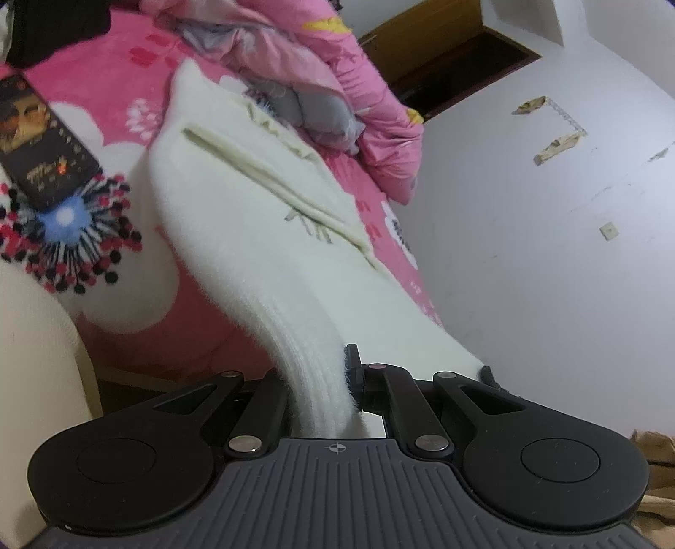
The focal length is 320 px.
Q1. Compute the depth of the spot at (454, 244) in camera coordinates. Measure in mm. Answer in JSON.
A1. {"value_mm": 1723}

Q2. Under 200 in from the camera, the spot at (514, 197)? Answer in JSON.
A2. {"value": true}

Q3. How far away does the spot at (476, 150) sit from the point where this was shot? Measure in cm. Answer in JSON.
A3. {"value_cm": 179.3}

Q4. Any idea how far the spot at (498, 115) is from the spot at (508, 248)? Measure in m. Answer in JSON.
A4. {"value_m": 0.994}

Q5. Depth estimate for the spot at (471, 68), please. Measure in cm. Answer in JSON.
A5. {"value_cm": 213.7}

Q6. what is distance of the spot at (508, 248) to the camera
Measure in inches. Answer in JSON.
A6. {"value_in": 60.5}

